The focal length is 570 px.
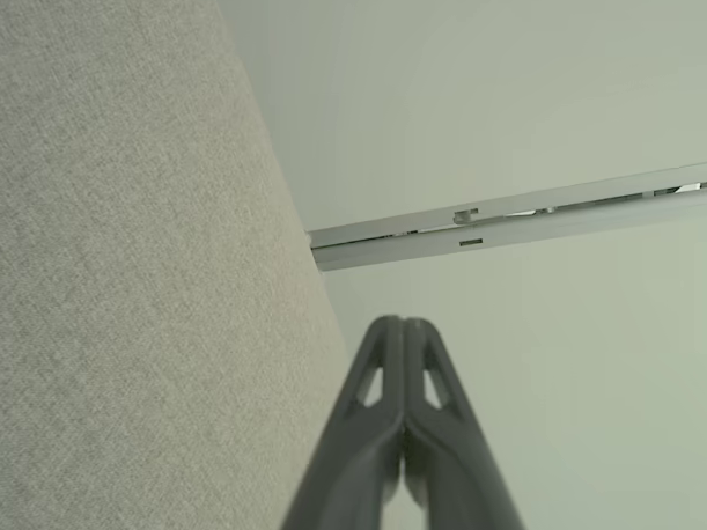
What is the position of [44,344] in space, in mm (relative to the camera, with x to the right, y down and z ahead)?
(-108, 28, 200)

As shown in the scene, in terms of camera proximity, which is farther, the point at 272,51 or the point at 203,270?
the point at 272,51

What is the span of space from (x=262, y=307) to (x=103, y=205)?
5.77 inches

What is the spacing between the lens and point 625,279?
828 mm

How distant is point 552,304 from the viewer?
873 mm

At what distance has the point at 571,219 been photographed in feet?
2.616

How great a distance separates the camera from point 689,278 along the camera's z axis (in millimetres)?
807

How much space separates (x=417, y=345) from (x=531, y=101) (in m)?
0.713

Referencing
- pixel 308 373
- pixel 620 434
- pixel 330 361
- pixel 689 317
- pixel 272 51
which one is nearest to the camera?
pixel 308 373

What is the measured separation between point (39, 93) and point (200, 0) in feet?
0.587

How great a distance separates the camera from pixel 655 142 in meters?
0.725

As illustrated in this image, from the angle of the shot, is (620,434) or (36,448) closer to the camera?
(36,448)

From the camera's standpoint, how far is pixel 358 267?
35.51 inches

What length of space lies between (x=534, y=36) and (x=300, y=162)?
0.350 m

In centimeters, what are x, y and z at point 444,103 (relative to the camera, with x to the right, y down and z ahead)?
(12.2, -21.3, 75.5)

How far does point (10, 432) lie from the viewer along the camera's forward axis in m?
0.182

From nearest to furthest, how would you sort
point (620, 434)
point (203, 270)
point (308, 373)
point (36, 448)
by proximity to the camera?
point (36, 448)
point (203, 270)
point (308, 373)
point (620, 434)

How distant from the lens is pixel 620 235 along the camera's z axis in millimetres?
798

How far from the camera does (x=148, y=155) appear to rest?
27.4 cm

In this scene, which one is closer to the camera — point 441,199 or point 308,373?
point 308,373

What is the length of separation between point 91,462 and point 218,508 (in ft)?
0.297

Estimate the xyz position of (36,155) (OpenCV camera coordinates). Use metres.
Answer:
(-0.114, -0.039, 0.210)

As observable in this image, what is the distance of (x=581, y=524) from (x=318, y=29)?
103.2cm
